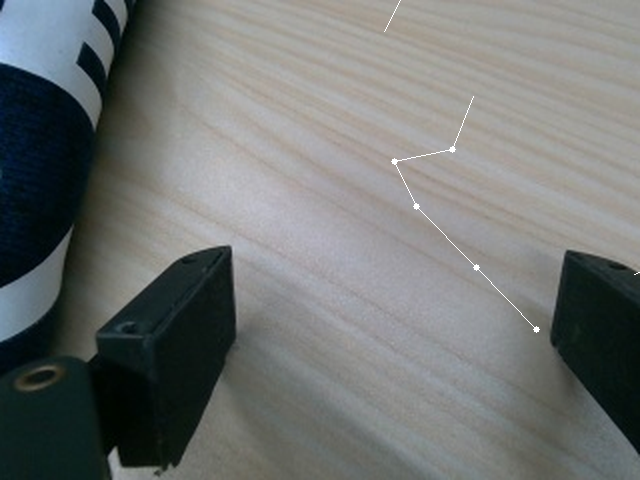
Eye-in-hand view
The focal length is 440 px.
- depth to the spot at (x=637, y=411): 6.4 cm
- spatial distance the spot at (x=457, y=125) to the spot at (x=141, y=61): 11.4 cm
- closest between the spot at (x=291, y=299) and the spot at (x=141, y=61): the spot at (x=291, y=299)
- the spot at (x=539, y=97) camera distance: 14.1 cm
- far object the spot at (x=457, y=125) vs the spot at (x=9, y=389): the spot at (x=457, y=125)
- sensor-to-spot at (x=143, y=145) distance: 13.9 cm
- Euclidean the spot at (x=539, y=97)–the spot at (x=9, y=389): 15.6 cm
